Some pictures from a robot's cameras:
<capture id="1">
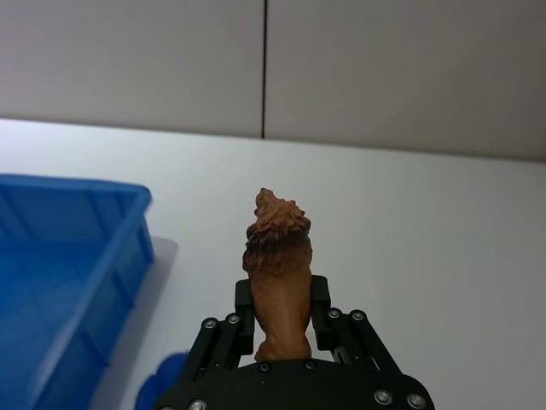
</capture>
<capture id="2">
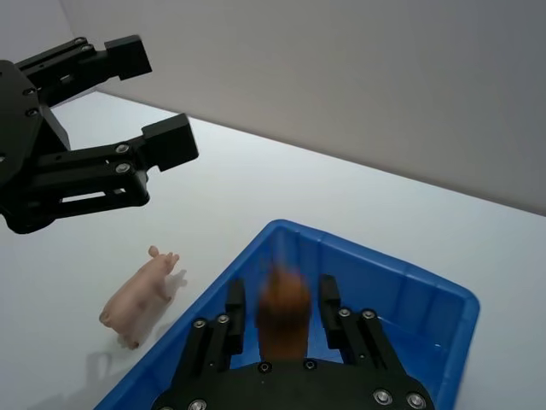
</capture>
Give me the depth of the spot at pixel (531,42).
31.6 centimetres

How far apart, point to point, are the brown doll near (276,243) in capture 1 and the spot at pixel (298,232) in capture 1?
1.1 centimetres

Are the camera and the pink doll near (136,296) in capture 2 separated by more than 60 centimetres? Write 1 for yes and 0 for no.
0

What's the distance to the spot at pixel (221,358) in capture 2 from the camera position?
12.7 centimetres

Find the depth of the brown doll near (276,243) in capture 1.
15.7 centimetres

